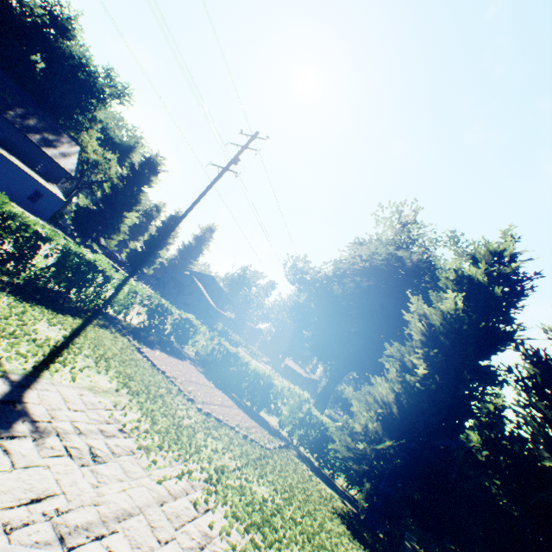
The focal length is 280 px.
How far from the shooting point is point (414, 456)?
8766 mm

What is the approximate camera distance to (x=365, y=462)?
8977 mm

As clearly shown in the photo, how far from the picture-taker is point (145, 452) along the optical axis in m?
4.77

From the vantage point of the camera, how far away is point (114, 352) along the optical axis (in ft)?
26.3

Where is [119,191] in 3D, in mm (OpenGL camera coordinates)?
(-19586, 10521, -34531)

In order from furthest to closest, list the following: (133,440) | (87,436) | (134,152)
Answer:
(134,152), (133,440), (87,436)

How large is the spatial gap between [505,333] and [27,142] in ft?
159

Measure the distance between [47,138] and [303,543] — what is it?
161 ft

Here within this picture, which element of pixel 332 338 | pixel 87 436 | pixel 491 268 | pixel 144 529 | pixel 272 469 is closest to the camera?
pixel 144 529

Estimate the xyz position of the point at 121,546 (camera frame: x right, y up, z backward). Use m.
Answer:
(-1.67, -2.91, -2.97)

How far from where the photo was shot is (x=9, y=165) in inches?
1167

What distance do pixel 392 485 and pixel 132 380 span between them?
8651 mm

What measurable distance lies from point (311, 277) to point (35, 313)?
2394cm

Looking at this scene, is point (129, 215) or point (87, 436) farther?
point (129, 215)

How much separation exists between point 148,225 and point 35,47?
141ft

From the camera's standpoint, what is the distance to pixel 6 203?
7.15m

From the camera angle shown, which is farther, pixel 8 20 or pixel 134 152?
pixel 134 152

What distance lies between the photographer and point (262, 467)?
24.5ft

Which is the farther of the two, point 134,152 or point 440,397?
point 134,152

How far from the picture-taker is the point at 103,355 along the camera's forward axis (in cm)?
729

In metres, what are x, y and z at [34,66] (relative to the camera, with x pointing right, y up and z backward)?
(-33.49, 29.06, -38.34)

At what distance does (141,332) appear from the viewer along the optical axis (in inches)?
500

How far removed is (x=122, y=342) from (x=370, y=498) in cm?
933
